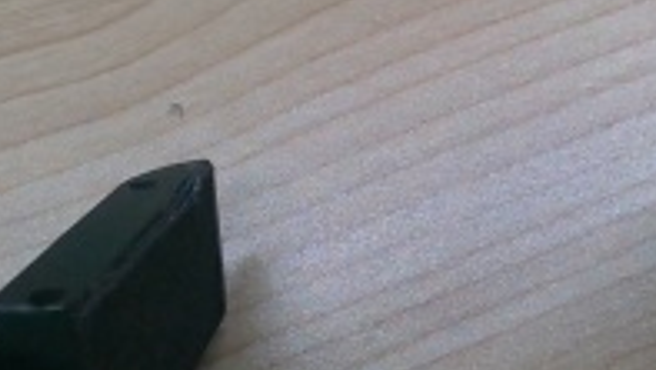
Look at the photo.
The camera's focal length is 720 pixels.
The actual distance between point (607, 338) and point (211, 21) is close to 3 inches.
The scene depth at point (228, 188) is 5 inches.
The segment joining point (484, 255) and point (58, 128) has a length of 3 inches.
Of point (211, 21) and point (28, 325), the one nearer the lens is point (28, 325).
Point (58, 128) sits 5 inches from the camera.
From where the picture was taken, point (394, 35) is about 5 inches away.
